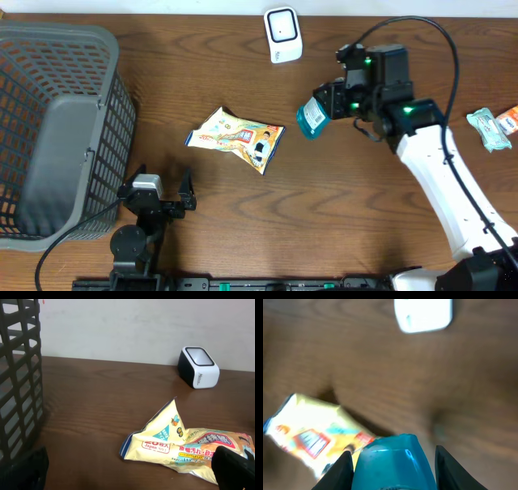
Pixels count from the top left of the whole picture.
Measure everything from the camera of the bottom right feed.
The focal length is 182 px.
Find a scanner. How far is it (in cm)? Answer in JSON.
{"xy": [424, 314], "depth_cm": 28.7}
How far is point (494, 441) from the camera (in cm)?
25.9
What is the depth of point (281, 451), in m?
0.378
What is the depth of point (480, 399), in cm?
27.9
